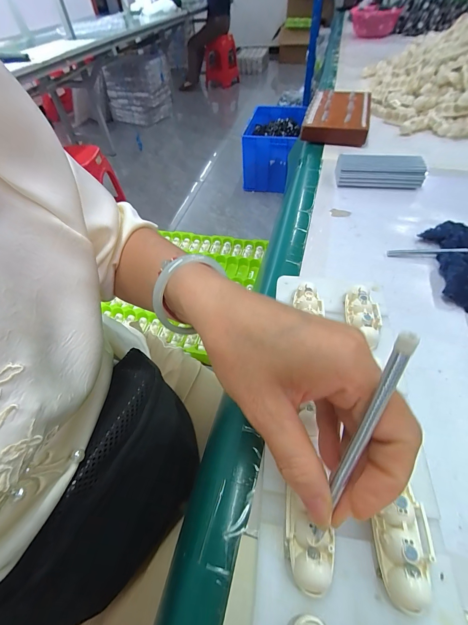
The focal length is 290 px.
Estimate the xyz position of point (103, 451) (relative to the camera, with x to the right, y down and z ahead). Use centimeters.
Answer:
(-10.7, 11.4, 23.5)

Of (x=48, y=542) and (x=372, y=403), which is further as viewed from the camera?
(x=48, y=542)

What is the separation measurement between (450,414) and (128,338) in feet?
1.142

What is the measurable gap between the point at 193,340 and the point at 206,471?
324mm

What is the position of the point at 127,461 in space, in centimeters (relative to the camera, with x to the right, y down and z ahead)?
(-9.1, 12.7, 24.5)

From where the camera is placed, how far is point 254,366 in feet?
0.423

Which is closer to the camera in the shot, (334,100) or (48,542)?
(48,542)

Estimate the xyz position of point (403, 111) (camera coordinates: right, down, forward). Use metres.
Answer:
(0.345, -0.408, 0.582)

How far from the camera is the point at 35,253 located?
0.193 m

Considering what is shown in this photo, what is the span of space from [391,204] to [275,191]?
187.0cm

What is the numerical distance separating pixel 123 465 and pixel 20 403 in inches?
4.09

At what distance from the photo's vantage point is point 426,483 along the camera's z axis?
0.552ft

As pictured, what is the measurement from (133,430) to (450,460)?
244mm

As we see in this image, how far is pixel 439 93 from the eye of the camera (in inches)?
22.29

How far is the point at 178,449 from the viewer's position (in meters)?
0.314

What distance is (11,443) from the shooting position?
172 mm

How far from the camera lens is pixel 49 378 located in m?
0.198

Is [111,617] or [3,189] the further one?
[111,617]

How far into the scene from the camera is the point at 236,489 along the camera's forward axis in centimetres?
19.0

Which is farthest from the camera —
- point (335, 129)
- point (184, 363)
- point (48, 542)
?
point (335, 129)

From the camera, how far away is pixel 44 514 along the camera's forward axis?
19.5 centimetres

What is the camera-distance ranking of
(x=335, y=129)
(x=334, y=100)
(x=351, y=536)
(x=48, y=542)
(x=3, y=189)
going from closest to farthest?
1. (x=351, y=536)
2. (x=3, y=189)
3. (x=48, y=542)
4. (x=335, y=129)
5. (x=334, y=100)

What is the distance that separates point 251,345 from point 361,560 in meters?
0.130
